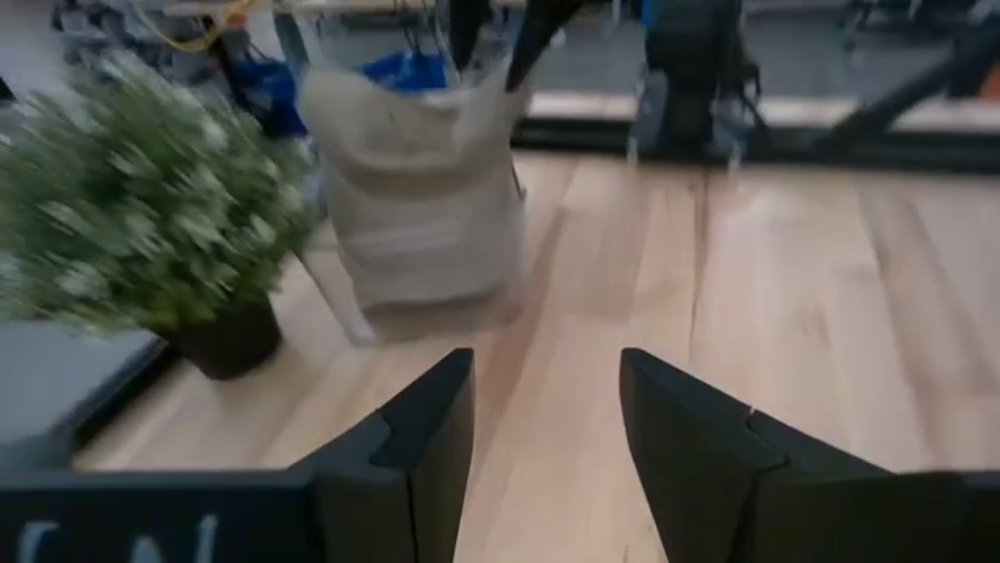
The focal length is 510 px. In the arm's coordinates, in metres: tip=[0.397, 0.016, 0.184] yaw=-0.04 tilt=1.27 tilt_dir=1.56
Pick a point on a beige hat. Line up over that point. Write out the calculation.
Beige hat: pixel (416, 186)
Going straight down, the gripper lands: below the picture
Error right in the picture: about -0.083 m
Error up in the picture: about 0.262 m
Picture right, in the arm's axes = (cos(yaw), sin(yaw)) = (cos(-0.04), sin(-0.04)) = (0.999, -0.040)
Picture up, in the arm's axes = (-sin(yaw), cos(yaw)) = (0.040, 0.999)
Move = error right * picture right + error up * picture up = -0.083 * (0.999, -0.040) + 0.262 * (0.040, 0.999) = (-0.072, 0.265) m
New position = tip + move = (0.397, 0.016) + (-0.072, 0.265) = (0.325, 0.281) m
Distance to move = sqrt((-0.072)^2 + 0.265^2) = 0.275 m
Lined up before the move (within 0.02 m)? 0.275 >= 0.02, so no
